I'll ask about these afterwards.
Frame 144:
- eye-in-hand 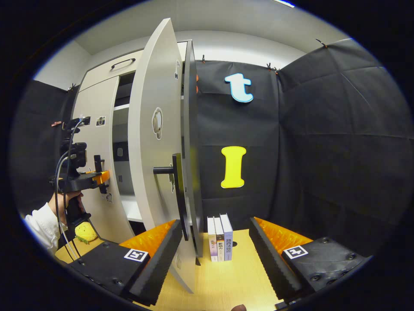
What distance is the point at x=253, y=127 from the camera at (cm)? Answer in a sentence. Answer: Relative to the camera, the point at x=253, y=127 sits at a depth of 92.9 centimetres.
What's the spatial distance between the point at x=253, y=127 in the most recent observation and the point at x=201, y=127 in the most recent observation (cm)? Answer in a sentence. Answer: The segment joining the point at x=253, y=127 in the most recent observation and the point at x=201, y=127 in the most recent observation has a length of 37.0 centimetres.
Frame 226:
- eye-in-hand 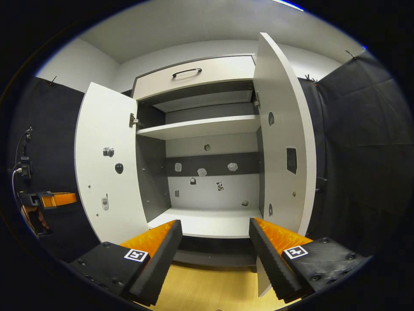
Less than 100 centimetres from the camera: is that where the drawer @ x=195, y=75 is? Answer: yes
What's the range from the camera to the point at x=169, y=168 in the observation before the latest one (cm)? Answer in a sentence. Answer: In camera coordinates, the point at x=169, y=168 in the observation before the latest one has a depth of 16.5 centimetres.
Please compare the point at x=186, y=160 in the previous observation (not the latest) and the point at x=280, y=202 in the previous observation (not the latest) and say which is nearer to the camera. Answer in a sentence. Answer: Between the point at x=186, y=160 in the previous observation (not the latest) and the point at x=280, y=202 in the previous observation (not the latest), the lens is nearest to the point at x=186, y=160 in the previous observation (not the latest).
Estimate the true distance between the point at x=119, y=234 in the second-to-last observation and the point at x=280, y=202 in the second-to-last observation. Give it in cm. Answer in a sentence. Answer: A string stretched from the point at x=119, y=234 in the second-to-last observation to the point at x=280, y=202 in the second-to-last observation would measure 107.0 centimetres.
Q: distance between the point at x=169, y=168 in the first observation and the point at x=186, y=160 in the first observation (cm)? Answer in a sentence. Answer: Between the point at x=169, y=168 in the first observation and the point at x=186, y=160 in the first observation, the distance is 21.2 centimetres.
